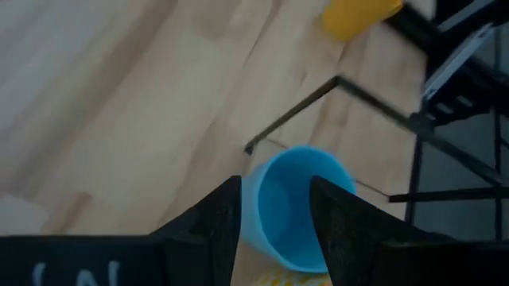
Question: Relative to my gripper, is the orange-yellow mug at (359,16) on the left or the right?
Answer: Right, I think.

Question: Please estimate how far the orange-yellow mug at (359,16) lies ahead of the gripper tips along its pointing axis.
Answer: About 350 millimeters along the axis.

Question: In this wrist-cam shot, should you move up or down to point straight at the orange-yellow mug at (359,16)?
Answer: It's up.

